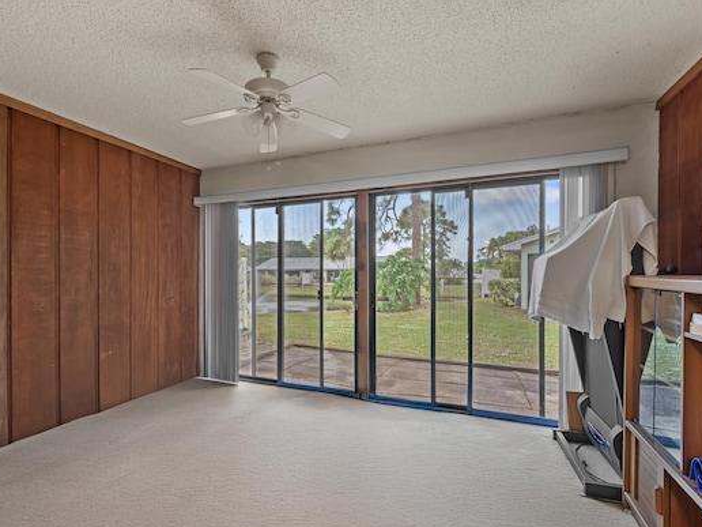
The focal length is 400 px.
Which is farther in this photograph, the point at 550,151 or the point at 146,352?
the point at 146,352

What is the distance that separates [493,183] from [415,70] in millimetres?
1501

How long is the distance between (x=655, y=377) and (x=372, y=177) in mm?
2695

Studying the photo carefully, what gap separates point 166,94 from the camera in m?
2.77

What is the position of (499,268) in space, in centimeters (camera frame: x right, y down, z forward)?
(133, 5, 366)

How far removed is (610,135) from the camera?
3242 mm

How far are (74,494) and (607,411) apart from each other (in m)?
3.37

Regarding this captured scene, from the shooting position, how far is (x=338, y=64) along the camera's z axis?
2.46 m

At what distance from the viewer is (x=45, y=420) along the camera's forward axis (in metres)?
3.07

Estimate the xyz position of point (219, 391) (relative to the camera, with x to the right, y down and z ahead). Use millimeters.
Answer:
(-1436, 1391, 4227)

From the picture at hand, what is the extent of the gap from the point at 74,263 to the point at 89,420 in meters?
1.37

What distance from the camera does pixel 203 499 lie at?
2231 millimetres

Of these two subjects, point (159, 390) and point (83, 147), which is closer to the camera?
point (83, 147)

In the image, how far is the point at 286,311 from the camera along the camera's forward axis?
459 centimetres

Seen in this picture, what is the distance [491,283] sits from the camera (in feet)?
12.1

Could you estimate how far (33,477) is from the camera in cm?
238

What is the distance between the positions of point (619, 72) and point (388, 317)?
8.73 ft

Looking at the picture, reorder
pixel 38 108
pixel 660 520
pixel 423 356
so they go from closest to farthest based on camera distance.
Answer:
pixel 660 520
pixel 38 108
pixel 423 356

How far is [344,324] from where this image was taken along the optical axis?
4.31m

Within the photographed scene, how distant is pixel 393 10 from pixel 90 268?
10.6ft

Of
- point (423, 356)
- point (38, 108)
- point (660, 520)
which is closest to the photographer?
point (660, 520)

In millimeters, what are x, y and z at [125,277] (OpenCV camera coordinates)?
(-2250, 136, 3822)

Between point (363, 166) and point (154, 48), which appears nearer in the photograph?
point (154, 48)
